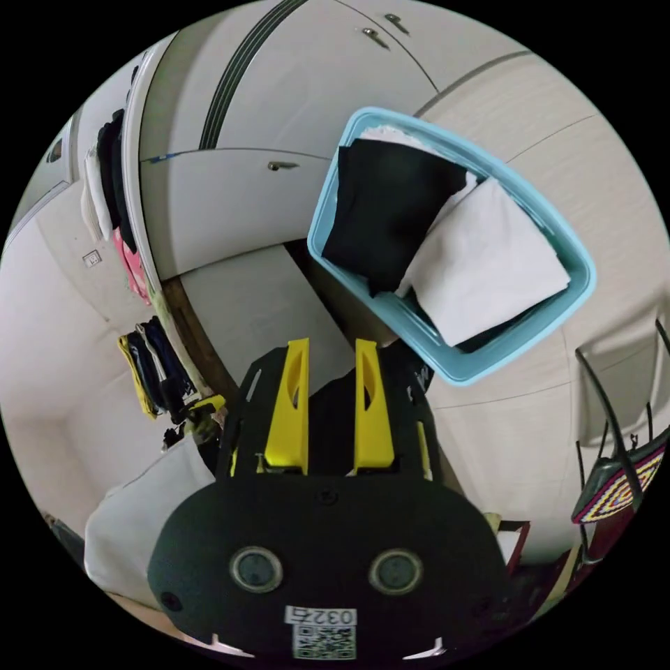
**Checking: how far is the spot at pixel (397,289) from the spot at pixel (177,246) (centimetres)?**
49.8 cm

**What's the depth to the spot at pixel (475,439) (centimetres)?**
71.4 cm

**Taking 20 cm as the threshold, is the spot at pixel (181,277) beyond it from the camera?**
yes

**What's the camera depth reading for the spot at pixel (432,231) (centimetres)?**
27.4 cm

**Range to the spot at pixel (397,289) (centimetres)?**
40.1 cm

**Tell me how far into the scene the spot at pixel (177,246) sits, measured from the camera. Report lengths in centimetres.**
32.3 cm

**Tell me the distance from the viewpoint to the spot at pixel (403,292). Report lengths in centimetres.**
40.3 cm

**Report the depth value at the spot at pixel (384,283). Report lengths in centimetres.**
37.0 cm

